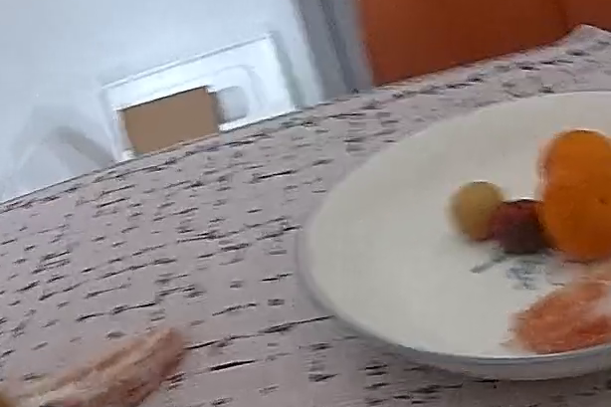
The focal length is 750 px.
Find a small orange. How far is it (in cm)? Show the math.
Position in the image: (587, 210)
Endpoints: (587, 173), (587, 261)
Apparent size = 261 - 173 = 88 px
Actual size ~ 3.6 cm
Distance from the camera = focal length * actual size / apparent size = 750 * 3.6 / 88 = 30.7 cm
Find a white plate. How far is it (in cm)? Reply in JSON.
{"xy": [383, 259], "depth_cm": 32.9}
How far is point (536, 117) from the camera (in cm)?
36.6
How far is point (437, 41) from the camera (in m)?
0.734
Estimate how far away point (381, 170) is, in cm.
36.4
